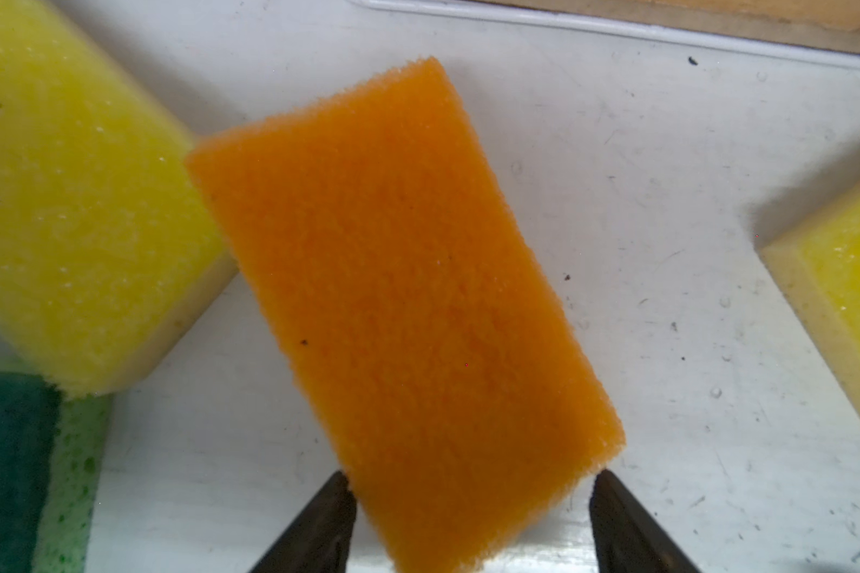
Pushing it toward the image centre, which direction does the yellow sponge at column 91, row 263 go: right or left? right
Moving rightward in the image from the yellow sponge at column 91, row 263, is the gripper heading toward or away from the orange sponge at column 413, row 310? toward
